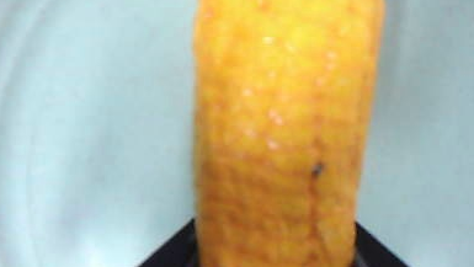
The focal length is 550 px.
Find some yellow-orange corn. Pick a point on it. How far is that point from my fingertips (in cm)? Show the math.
Where the fingertips would meet: pixel (271, 230), depth ≈ 13.4 cm
Yellow-orange corn: pixel (291, 7), depth ≈ 9.3 cm
Ahead = object depth − fingertip depth = 9.3 − 13.4 = -4.1 cm
Right of the fingertips ≈ 0.3 cm
Down from the fingertips ≈ -4.5 cm
Total distance = √(ahead² + right² + down²) = √((-4.1)² + 0.3² + (-4.5)²) = 6.1 cm
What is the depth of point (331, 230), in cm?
9.7
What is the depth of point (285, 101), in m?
0.091
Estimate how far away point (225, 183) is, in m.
0.095
